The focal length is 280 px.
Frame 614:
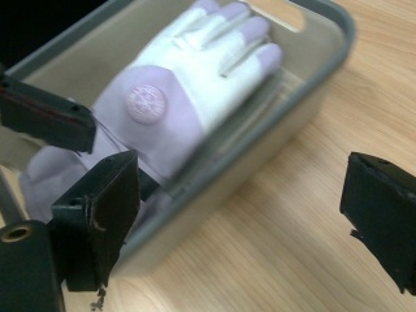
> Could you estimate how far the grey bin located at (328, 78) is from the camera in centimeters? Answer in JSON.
{"value_cm": 18.9}
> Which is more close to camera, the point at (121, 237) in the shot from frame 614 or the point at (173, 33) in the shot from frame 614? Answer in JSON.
{"value": "point at (121, 237) in the shot from frame 614"}
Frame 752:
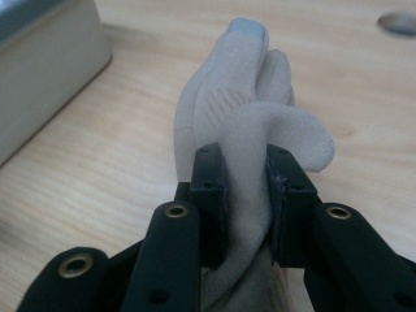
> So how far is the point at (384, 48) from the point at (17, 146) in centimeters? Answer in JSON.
{"value_cm": 33.3}
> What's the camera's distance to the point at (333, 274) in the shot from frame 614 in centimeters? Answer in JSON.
{"value_cm": 20.8}
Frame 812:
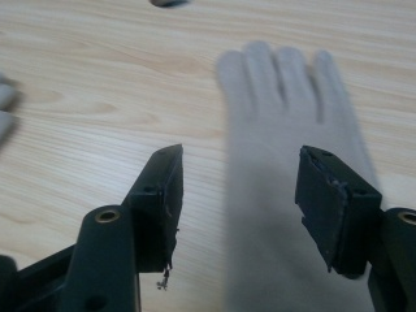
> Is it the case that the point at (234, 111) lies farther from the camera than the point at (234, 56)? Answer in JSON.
{"value": false}
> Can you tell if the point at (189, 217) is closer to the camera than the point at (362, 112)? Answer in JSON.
{"value": true}
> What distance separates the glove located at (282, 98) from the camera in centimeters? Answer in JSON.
{"value_cm": 18.4}
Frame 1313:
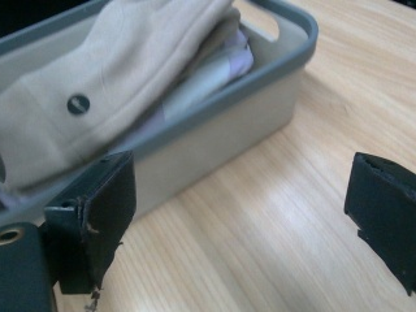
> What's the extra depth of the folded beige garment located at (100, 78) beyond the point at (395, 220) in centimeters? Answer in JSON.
{"value_cm": 13.0}
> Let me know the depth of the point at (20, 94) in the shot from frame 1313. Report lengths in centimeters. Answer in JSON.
{"value_cm": 19.2}
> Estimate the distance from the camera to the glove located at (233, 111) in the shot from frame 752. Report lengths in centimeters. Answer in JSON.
{"value_cm": 10.2}
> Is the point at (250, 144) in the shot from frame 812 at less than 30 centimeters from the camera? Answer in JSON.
{"value": true}
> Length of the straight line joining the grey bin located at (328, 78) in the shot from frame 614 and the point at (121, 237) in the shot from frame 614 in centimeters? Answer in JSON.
{"value_cm": 16.9}
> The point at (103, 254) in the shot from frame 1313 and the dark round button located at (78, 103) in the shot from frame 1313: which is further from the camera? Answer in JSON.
{"value": "dark round button located at (78, 103) in the shot from frame 1313"}
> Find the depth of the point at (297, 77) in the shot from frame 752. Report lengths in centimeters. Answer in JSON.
{"value_cm": 25.0}
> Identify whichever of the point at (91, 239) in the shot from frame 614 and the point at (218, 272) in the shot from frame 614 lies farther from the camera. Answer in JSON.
{"value": "point at (218, 272) in the shot from frame 614"}
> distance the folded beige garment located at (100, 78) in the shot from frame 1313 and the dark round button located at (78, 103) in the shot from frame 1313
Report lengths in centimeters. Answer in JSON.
{"value_cm": 2.3}
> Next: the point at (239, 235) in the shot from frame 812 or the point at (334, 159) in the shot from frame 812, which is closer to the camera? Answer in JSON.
{"value": "point at (334, 159) in the shot from frame 812"}
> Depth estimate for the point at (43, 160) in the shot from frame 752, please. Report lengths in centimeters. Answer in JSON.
{"value_cm": 21.9}
